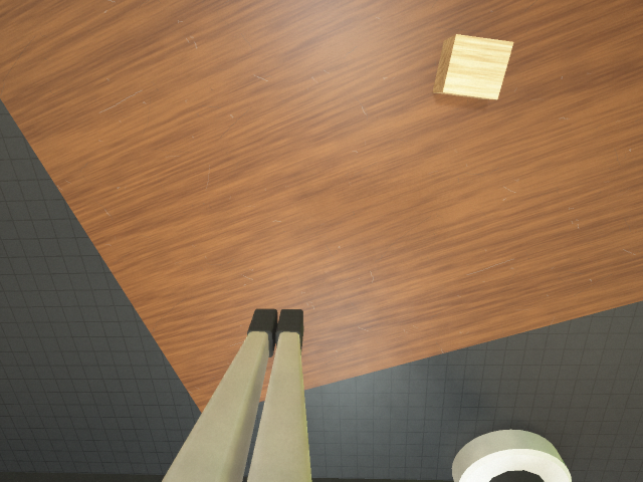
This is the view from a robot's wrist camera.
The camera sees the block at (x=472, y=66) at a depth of one hundred eighty-eight millimetres.
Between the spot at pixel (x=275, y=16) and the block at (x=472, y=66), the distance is one hundred nine millimetres.
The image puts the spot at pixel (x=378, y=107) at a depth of two hundred twenty-one millimetres.
